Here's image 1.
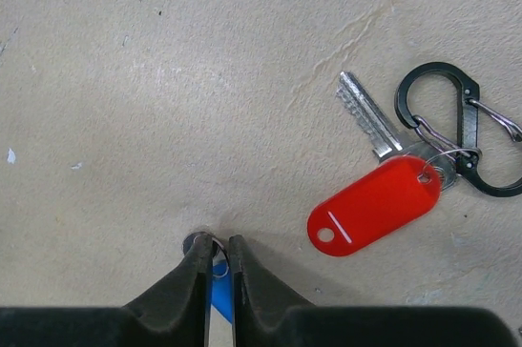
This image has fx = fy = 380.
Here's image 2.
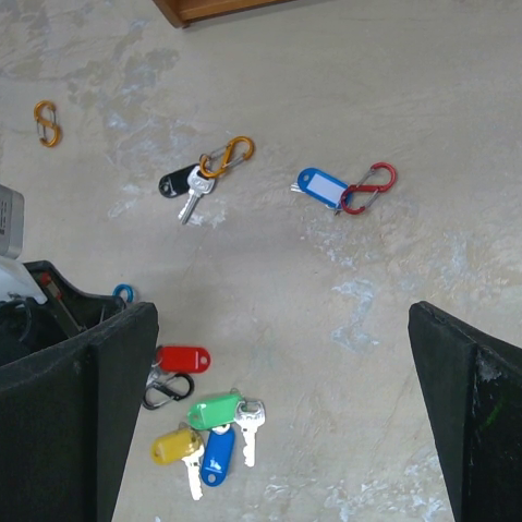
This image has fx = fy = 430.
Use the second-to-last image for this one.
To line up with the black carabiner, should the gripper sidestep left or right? right
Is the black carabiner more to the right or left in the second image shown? left
